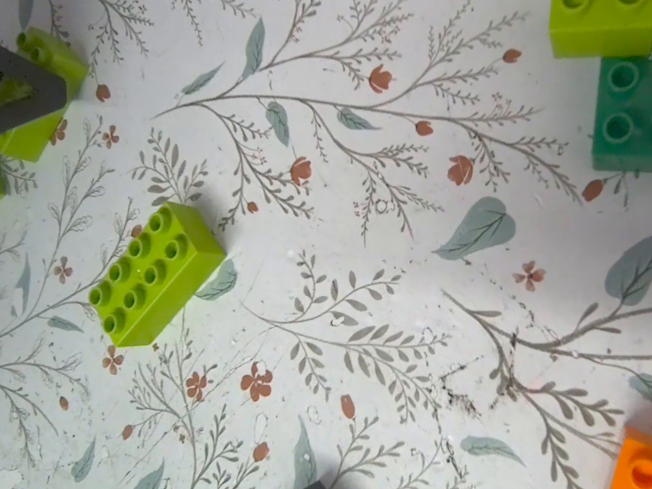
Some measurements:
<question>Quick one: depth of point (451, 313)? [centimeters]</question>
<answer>Looks like 19.8 cm.</answer>
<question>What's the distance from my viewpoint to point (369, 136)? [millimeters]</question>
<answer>228 mm.</answer>
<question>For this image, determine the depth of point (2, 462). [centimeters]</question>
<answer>33.0 cm.</answer>
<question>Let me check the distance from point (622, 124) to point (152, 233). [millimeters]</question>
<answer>My estimate is 209 mm.</answer>
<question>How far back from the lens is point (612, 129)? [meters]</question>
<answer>The camera is 0.154 m from point (612, 129).</answer>
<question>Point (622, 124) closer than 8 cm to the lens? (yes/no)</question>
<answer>No</answer>
